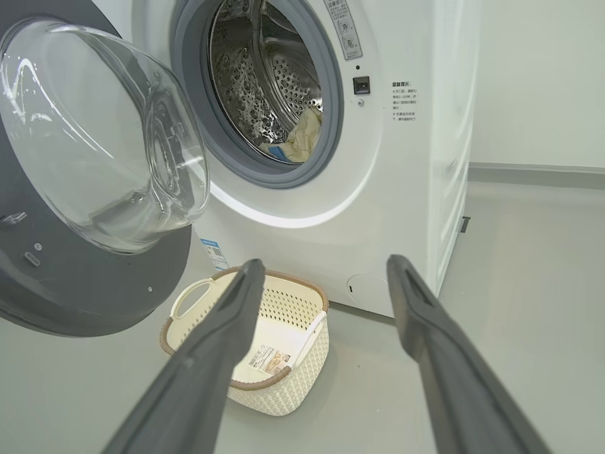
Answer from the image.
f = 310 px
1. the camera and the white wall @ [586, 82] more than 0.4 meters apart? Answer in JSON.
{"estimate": true}
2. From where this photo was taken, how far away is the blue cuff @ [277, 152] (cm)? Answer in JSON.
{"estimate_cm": 67.1}
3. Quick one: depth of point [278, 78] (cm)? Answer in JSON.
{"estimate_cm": 76.0}
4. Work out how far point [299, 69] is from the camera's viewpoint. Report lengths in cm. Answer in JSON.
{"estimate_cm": 76.5}
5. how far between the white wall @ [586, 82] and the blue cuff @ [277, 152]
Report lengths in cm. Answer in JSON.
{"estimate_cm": 80.9}
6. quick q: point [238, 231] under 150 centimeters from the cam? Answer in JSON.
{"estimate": true}
